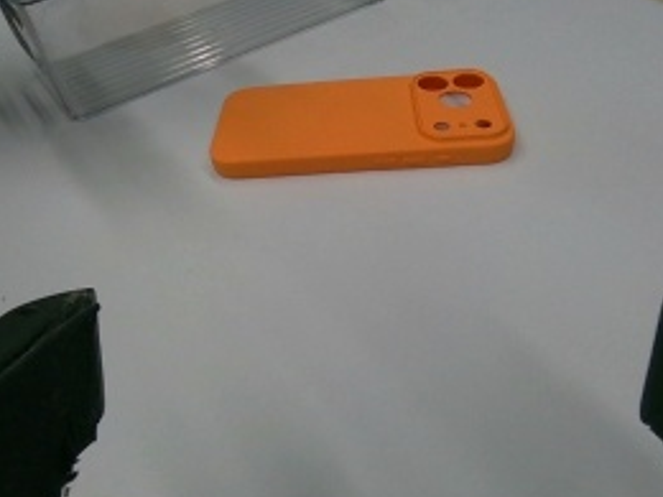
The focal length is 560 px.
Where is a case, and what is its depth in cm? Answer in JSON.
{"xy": [363, 121], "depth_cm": 28.8}
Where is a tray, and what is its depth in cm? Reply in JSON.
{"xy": [184, 19], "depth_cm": 43.6}
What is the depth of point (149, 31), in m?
0.420
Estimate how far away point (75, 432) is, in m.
0.074
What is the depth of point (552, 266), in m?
0.221
